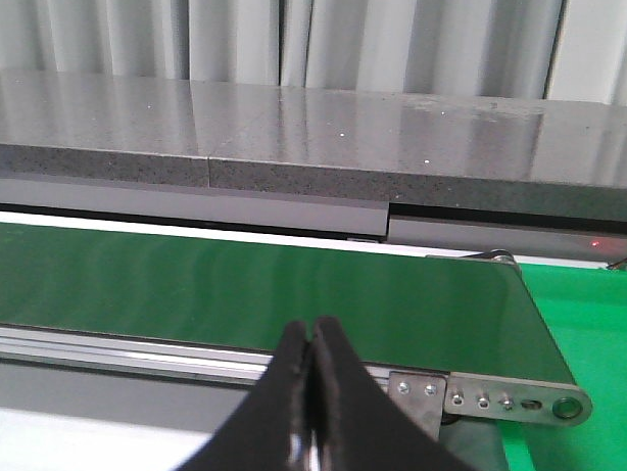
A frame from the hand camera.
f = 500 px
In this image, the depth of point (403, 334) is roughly 340 millimeters.
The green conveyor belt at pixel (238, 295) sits 376 millimeters from the camera.
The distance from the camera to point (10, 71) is 1242 millimeters.
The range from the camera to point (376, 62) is 1202 millimeters.
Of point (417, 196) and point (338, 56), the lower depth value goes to point (417, 196).
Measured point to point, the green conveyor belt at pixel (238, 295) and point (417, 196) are 294 millimeters apart.
